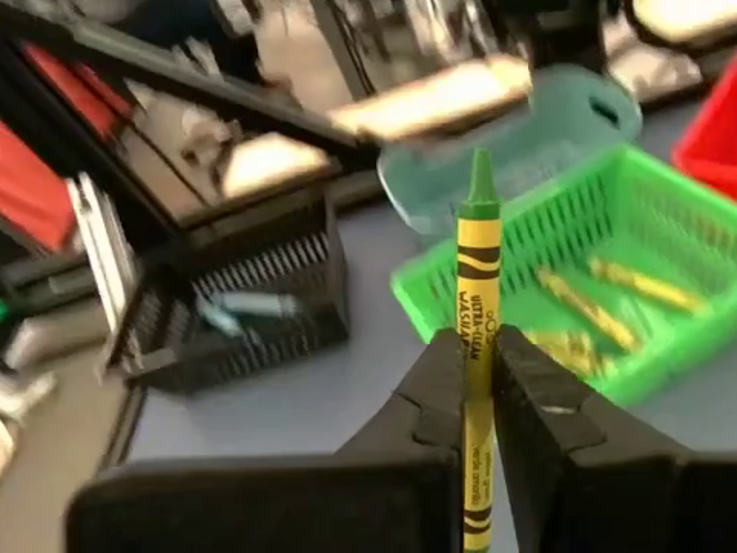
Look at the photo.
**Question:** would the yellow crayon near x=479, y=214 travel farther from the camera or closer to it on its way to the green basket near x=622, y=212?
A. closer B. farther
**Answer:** B

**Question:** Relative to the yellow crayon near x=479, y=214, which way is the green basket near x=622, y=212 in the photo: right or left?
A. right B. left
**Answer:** A

